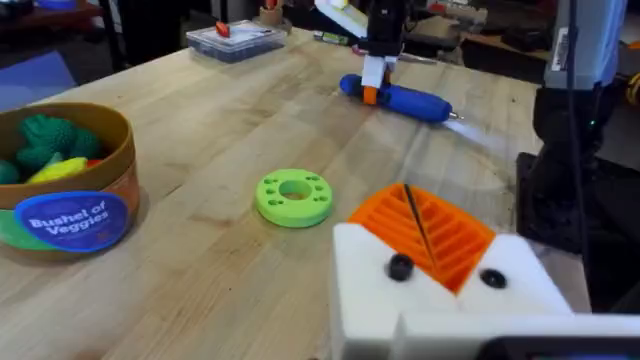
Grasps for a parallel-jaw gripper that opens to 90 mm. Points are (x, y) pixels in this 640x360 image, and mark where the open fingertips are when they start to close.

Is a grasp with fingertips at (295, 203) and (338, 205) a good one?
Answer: Yes

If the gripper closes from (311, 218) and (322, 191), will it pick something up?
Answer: No

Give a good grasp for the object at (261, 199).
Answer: [[288, 197], [313, 239]]

